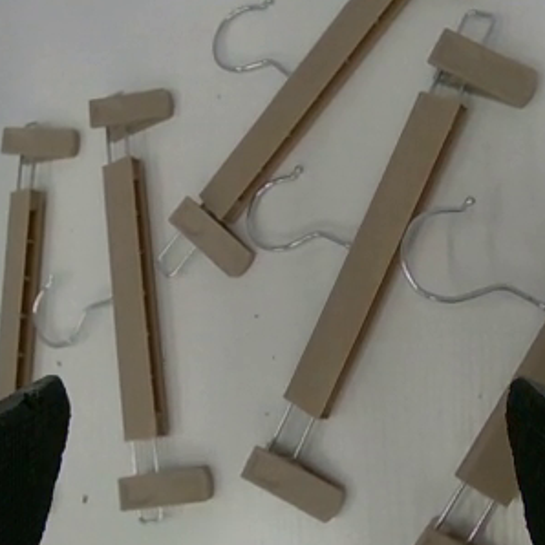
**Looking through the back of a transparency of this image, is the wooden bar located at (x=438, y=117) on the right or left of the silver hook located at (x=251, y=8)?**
left

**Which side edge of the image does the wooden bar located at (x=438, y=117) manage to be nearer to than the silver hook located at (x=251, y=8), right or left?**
right

